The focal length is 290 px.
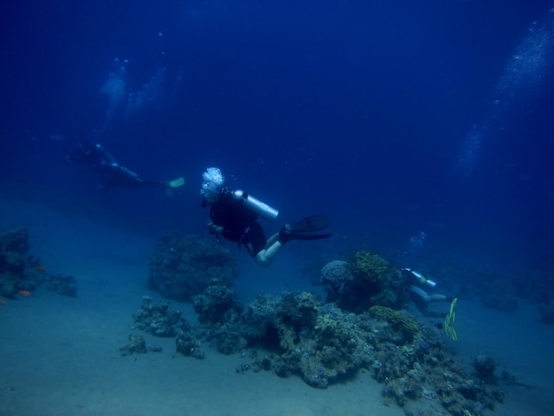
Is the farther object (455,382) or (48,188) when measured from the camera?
(48,188)

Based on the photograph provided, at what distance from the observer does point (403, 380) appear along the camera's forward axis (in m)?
6.32

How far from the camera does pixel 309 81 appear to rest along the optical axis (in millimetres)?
70000

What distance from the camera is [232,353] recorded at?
24.7ft

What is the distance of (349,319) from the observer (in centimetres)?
829

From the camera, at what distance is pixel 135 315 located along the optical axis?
9.33 metres

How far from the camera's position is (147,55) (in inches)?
2751

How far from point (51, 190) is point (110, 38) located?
5073 cm

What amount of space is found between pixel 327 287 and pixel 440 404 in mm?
5408

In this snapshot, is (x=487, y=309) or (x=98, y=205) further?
(x=98, y=205)

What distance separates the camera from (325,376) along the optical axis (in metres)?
6.10

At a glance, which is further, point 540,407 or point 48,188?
point 48,188

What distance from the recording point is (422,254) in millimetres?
38844

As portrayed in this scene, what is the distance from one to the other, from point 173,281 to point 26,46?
9046 centimetres

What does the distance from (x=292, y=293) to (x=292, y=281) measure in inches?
513

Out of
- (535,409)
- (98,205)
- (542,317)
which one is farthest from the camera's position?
(98,205)

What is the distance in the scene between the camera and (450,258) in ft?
134

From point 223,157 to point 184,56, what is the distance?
24531 millimetres

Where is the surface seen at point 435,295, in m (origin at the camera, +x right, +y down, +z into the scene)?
(7.47, 4.10, 13.77)

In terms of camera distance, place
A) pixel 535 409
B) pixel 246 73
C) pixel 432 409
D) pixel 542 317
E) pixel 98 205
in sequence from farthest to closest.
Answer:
1. pixel 246 73
2. pixel 98 205
3. pixel 542 317
4. pixel 535 409
5. pixel 432 409

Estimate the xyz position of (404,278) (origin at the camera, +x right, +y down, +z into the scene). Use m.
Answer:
(4.99, 2.74, 11.41)

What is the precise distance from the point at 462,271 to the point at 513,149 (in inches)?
2456

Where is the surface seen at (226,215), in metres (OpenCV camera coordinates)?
(-1.36, 0.20, 7.83)
